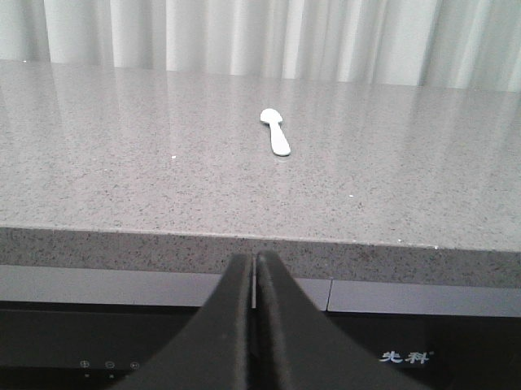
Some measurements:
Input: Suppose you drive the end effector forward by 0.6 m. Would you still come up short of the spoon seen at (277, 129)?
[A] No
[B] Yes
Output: A
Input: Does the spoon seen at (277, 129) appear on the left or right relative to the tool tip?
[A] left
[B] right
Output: B
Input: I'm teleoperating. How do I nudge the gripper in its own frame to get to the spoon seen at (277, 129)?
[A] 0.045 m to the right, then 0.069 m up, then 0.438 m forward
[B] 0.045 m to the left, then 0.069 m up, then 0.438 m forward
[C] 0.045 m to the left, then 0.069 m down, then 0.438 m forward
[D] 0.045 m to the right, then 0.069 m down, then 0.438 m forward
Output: D
